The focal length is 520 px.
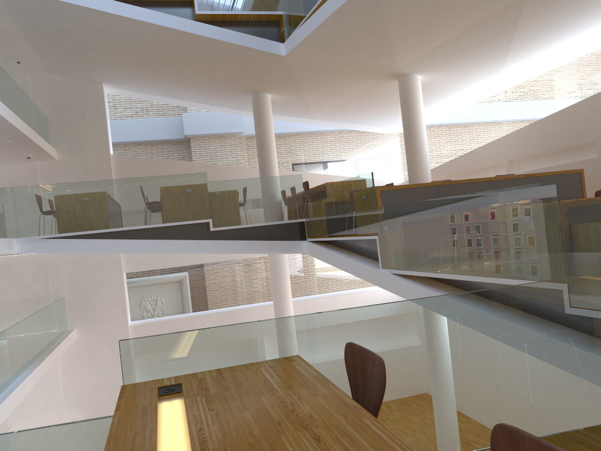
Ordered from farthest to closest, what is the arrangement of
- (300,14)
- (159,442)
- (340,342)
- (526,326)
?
(300,14) → (526,326) → (340,342) → (159,442)

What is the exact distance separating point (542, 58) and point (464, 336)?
26.2 feet

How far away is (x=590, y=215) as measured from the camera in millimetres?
3604

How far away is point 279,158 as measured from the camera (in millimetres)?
13695

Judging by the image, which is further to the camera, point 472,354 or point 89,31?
point 89,31

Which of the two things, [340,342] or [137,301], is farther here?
[137,301]

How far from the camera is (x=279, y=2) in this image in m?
8.95

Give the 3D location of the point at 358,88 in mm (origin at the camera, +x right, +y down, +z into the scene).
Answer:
(1207, -2849, 10865)

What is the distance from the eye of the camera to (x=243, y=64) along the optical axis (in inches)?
381

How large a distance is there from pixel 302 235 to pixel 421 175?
2.57m

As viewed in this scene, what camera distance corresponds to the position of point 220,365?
231 cm

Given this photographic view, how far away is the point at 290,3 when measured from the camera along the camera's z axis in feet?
28.1

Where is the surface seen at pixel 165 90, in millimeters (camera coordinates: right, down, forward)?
(-3195, -3181, 12293)

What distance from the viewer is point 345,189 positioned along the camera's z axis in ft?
23.9

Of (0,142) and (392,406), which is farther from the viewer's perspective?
(0,142)

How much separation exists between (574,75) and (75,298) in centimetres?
1103

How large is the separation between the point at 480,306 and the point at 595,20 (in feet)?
22.0

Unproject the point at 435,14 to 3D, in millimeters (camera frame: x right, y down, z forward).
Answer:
(1825, -2851, 7054)

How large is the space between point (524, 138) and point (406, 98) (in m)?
2.27

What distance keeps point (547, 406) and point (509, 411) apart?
207mm

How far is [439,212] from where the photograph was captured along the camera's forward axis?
207 inches

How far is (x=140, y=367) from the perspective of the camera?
7.37ft

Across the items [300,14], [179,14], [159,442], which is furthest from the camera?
[179,14]
